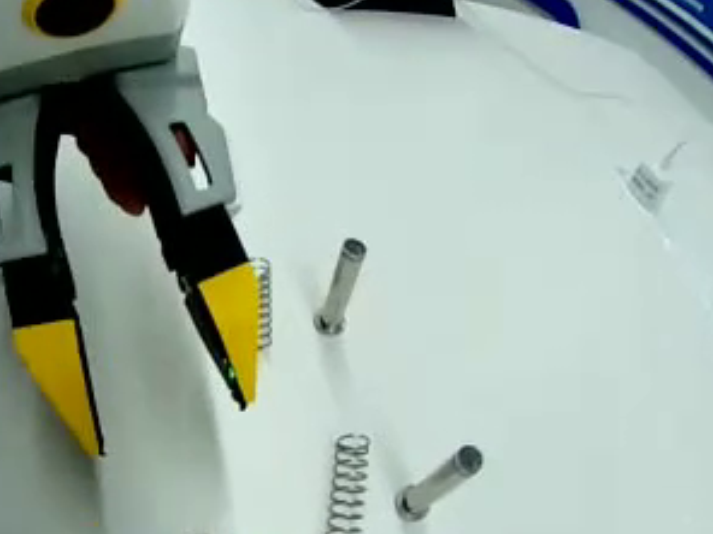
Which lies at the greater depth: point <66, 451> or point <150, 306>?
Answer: point <150, 306>
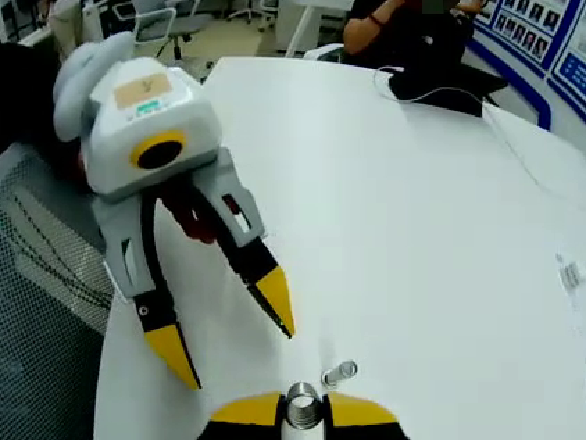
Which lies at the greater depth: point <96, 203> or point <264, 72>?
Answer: point <264, 72>
